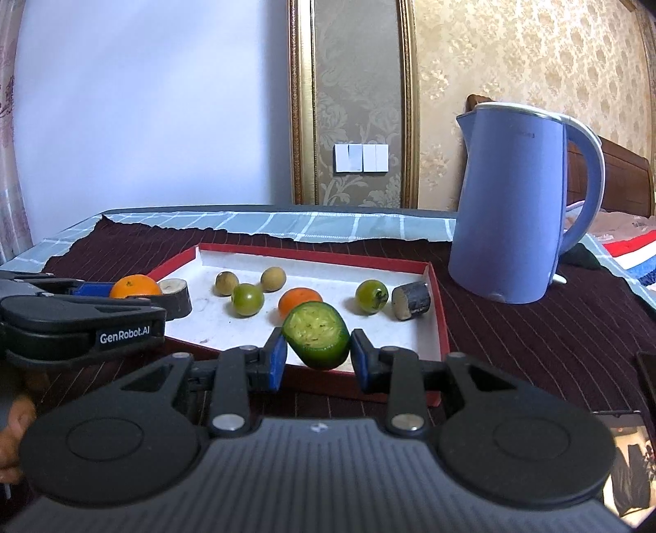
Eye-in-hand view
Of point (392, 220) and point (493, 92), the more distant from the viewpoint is point (493, 92).
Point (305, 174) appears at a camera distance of 90.4 cm.
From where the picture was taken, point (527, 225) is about 28.3 cm away.
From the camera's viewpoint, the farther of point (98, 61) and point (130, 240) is point (98, 61).
